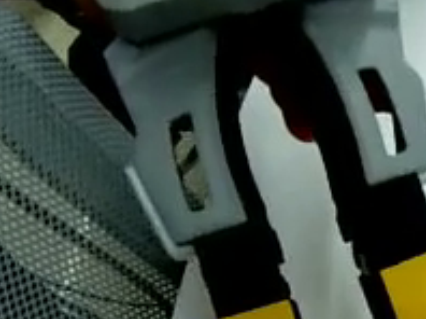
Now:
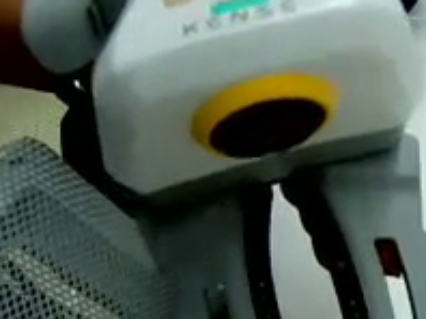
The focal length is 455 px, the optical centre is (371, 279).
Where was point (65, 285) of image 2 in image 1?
[17, 162]
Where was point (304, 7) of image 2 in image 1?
moved
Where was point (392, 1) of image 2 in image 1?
moved
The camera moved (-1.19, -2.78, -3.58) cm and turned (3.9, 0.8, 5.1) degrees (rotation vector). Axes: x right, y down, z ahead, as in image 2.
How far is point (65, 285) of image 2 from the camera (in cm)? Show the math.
Match in image 1: (17, 162)
Lens distortion: too large to triangulate
Estimated depth ≈ 17.4 cm
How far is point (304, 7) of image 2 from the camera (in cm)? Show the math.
Match in image 1: it moved, so can't triangulate
Estimated depth ≈ 6.0 cm
